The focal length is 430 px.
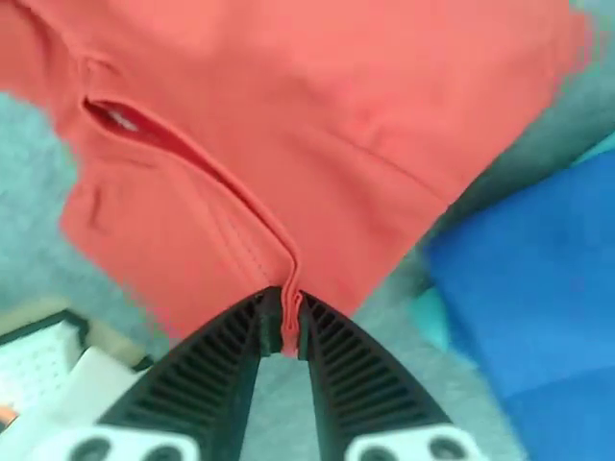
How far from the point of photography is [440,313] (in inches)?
8.33

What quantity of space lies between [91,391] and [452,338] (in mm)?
172

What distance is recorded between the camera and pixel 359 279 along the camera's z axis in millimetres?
199

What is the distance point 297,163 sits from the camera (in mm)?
190

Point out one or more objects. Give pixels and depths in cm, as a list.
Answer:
- red shirt [307, 115]: 18.5 cm

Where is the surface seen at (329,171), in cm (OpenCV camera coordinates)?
(0.6, -2.6, 18.9)

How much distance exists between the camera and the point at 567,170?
191 mm

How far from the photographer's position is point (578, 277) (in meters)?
0.181

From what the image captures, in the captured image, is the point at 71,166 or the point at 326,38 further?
the point at 71,166

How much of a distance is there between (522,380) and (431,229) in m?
0.081

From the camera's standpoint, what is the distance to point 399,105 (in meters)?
0.181

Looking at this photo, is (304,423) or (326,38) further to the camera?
(304,423)

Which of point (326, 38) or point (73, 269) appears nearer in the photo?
point (326, 38)

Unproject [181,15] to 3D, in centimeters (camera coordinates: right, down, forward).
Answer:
(-5.3, -8.4, 17.1)

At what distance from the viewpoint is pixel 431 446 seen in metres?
0.074

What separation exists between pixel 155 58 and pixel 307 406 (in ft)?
0.699

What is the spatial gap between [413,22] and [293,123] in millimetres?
62

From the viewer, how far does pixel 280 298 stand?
0.431 ft
